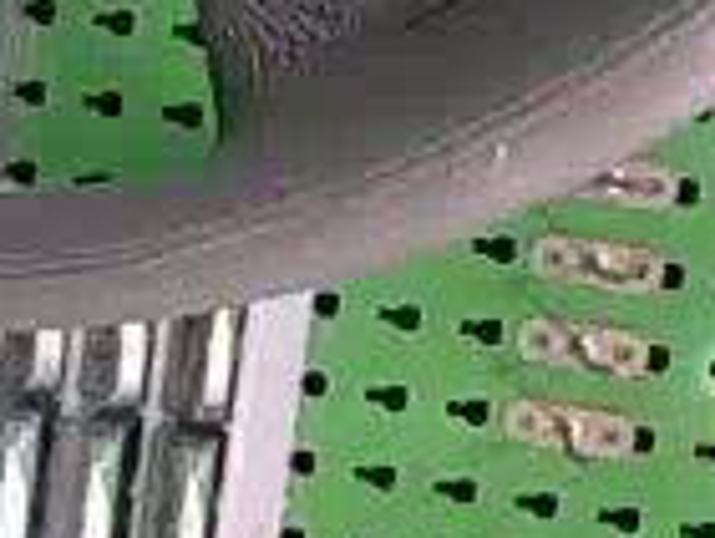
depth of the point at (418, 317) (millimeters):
663
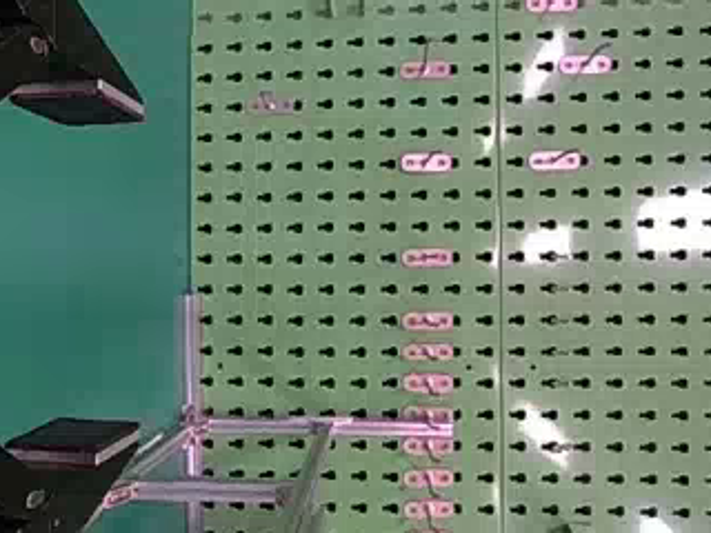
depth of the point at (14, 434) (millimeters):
418
